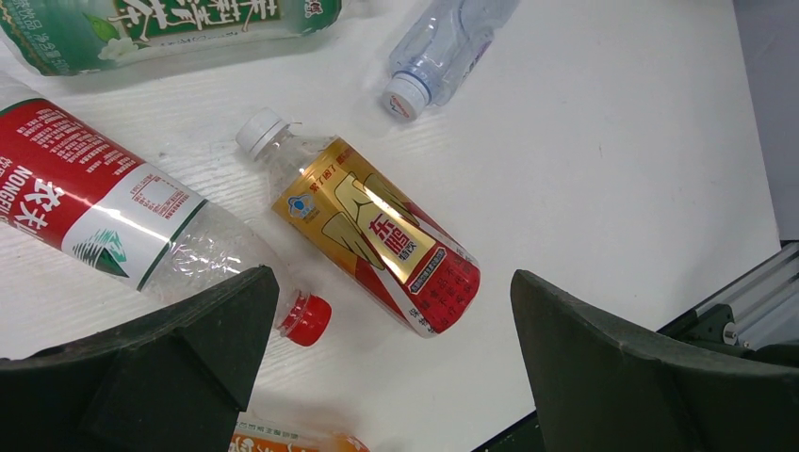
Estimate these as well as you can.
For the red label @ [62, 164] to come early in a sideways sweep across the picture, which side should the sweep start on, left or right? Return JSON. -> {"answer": "left"}
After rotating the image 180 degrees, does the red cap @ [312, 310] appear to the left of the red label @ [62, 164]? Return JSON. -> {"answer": "yes"}
